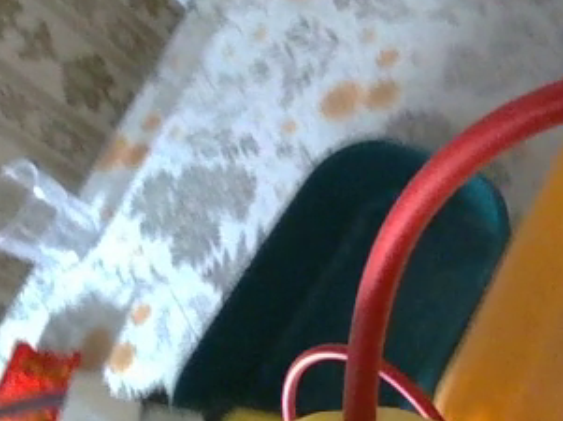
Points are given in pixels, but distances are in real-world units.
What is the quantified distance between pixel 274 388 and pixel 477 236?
17.9 cm

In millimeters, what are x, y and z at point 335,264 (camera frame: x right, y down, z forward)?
(41, 40, 543)

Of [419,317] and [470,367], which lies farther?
[419,317]

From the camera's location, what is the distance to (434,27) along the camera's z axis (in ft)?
1.987

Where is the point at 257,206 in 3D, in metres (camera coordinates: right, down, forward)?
(-0.020, -0.004, 0.627)

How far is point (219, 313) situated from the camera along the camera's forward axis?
1.645 ft

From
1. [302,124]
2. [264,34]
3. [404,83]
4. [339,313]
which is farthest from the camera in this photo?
[264,34]

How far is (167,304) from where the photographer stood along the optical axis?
24.97 inches

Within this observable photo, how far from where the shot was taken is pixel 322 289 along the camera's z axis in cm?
54.0

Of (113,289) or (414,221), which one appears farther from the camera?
(113,289)

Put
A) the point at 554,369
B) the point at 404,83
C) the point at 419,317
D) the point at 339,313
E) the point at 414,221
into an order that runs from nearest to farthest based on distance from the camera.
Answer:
the point at 414,221 < the point at 554,369 < the point at 419,317 < the point at 339,313 < the point at 404,83

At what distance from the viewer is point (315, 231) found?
1.735 ft

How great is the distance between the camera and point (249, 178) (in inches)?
25.48

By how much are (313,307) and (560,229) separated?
192mm

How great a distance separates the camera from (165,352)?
0.610 metres

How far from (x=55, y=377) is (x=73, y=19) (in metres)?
0.402

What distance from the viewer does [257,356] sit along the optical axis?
530mm

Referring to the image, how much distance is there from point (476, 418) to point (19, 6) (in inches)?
24.87

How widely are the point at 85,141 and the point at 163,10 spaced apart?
7.46 inches

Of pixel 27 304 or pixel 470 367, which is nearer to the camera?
pixel 470 367

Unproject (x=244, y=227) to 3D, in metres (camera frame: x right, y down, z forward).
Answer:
(-0.031, 0.014, 0.624)

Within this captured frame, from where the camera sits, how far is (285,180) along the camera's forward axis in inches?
24.51

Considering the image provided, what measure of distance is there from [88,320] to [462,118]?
0.380m
